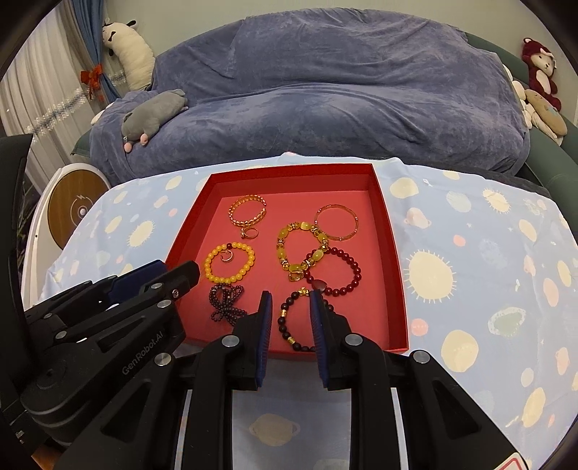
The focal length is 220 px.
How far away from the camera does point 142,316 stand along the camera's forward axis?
7.6 centimetres

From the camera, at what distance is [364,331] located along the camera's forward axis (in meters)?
0.195

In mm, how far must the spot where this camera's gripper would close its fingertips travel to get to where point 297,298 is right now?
100

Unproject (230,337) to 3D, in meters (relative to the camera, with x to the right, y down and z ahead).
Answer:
(-0.023, 0.036, 0.078)

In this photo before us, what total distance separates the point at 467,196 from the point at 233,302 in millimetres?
385

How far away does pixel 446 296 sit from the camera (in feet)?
0.644

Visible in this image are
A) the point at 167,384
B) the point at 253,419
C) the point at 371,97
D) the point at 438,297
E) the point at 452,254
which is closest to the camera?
the point at 167,384

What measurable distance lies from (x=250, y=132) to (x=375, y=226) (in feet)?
2.207

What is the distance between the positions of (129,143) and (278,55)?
89.4cm

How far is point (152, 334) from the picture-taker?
0.072 m

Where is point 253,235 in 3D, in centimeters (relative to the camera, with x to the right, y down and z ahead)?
(-4.9, -1.1, 29.5)

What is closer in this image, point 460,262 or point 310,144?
point 460,262

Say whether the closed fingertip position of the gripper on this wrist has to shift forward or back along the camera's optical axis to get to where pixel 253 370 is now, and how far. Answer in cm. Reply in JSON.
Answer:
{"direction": "back", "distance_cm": 6.3}

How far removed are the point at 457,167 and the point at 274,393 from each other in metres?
0.969

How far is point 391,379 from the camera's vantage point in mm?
62

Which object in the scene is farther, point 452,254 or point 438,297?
point 452,254

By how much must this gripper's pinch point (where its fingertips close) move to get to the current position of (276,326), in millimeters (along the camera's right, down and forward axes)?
(-14, 46, 83)

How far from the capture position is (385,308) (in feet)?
0.671

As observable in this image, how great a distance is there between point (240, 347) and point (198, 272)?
93 mm

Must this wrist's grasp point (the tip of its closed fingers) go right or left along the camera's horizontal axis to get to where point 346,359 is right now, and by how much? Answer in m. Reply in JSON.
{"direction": "right", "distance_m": 0.019}

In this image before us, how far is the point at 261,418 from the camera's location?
0.156 meters

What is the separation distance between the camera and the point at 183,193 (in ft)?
1.298

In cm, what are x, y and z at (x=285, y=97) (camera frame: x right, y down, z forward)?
(-1.8, -61.0, 79.3)

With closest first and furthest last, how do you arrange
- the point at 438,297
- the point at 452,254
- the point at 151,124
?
the point at 438,297
the point at 452,254
the point at 151,124

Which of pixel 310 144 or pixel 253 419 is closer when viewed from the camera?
pixel 253 419

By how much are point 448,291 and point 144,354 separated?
0.268 meters

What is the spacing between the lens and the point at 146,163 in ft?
2.845
